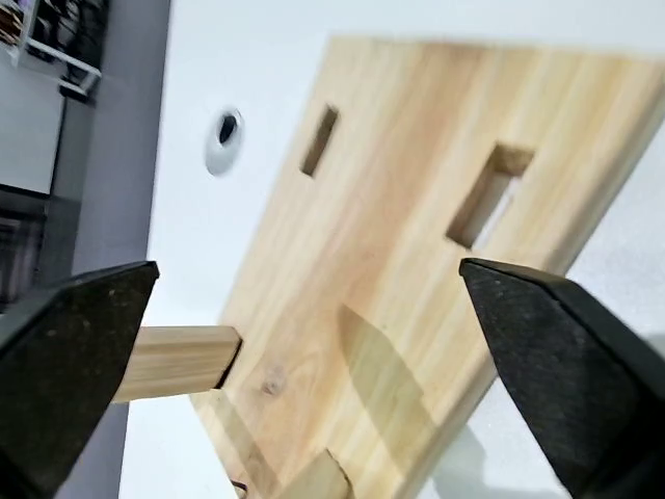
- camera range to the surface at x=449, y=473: 0.14 m.
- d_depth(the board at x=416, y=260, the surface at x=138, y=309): 0.06 m.
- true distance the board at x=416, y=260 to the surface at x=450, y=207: 0.03 m.
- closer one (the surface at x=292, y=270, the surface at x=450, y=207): The surface at x=450, y=207.
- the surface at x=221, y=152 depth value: 0.35 m.
